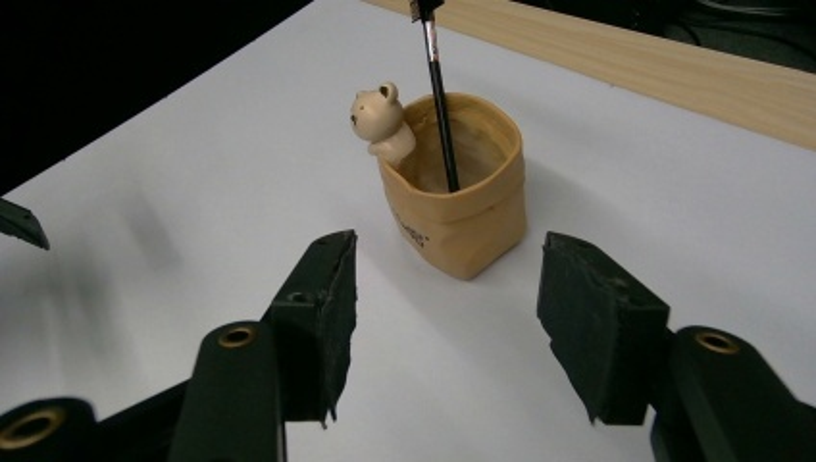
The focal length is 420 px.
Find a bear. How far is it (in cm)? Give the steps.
Position in the image: (382, 128)
Edge pixels: (368, 90), (395, 166)
Span in the image = √((395 - 368)² + (166 - 90)²) = 81 px
Actual span ≈ 3.8 cm
Distance = focal length · actual span / span in the image = 420 · 3.8 / 81 = 19.7 cm
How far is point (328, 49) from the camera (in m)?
0.446
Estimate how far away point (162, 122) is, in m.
0.450
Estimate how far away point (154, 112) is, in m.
0.468
